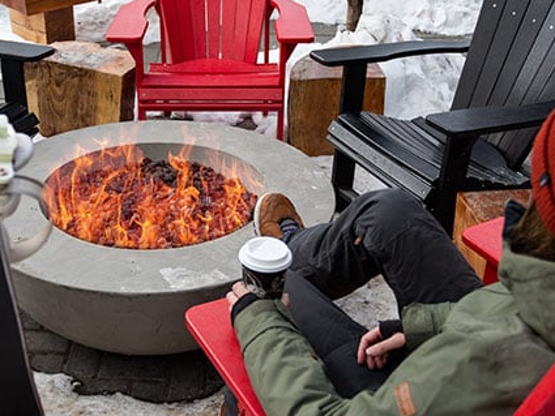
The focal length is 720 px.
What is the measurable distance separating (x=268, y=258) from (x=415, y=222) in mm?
553

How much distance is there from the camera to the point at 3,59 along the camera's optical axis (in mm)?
3047

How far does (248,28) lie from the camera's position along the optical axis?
401 cm

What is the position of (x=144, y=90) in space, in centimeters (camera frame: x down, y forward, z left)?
(-59, 357, 67)

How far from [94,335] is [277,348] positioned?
39.5 inches

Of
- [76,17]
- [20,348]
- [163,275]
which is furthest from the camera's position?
[76,17]

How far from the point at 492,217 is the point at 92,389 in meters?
1.50

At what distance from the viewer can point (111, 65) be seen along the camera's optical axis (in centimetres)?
371

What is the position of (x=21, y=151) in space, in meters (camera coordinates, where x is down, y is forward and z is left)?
(-0.08, 1.04, 0.38)

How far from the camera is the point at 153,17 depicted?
6.07 meters

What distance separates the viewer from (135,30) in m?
3.52

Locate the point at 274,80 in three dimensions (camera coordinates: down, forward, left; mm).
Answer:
(-655, 3670, 15)

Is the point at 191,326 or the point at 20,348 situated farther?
the point at 191,326

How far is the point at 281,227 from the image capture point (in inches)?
95.6

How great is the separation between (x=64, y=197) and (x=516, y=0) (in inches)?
81.7

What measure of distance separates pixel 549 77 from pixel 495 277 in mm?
1166

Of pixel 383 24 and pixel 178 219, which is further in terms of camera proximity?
pixel 383 24

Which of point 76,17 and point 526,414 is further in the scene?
point 76,17

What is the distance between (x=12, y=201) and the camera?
1141mm

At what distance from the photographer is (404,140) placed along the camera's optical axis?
3027 mm

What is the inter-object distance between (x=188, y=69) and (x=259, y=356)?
8.86ft

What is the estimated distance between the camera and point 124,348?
2305mm

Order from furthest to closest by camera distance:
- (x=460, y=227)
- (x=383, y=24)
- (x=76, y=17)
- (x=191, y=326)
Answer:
(x=76, y=17), (x=383, y=24), (x=460, y=227), (x=191, y=326)
